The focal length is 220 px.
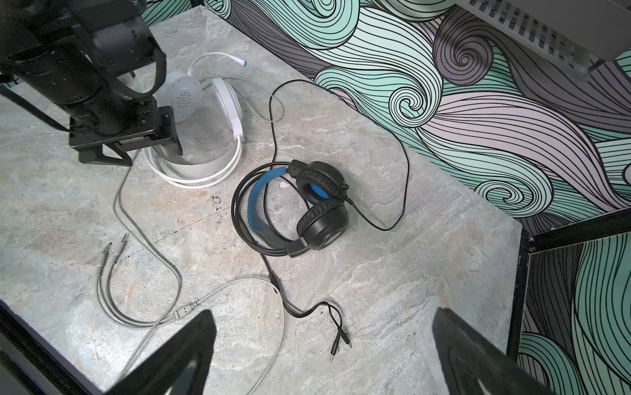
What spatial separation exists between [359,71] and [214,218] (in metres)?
0.489

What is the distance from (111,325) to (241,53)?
0.646m

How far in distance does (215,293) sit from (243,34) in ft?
2.263

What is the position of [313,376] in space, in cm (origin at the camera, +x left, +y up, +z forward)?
(1.9, -27.9, 36.2)

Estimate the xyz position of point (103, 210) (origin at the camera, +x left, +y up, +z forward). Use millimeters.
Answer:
(397, -27, 398)

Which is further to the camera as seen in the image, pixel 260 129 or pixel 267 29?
pixel 267 29

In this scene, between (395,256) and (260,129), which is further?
(260,129)

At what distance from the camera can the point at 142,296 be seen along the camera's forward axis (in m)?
0.359

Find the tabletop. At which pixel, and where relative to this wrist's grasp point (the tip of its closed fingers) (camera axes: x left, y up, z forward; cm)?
(409,273), offset (-18.1, -10.7, 37.7)

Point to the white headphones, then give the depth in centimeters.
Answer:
(186, 94), 47.0 centimeters

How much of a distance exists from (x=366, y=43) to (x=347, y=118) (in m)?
0.170

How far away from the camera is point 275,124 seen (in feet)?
1.838

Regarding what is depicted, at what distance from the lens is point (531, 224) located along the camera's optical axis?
1.955 ft

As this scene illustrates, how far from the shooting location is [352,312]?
0.416 meters

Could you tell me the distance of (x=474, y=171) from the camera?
591 mm

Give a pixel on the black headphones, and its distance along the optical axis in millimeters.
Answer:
[320,184], 411 millimeters

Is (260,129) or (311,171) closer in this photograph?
(311,171)

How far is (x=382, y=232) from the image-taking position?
499 millimetres

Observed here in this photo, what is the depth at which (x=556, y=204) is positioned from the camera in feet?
1.737

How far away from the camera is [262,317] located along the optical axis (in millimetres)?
382
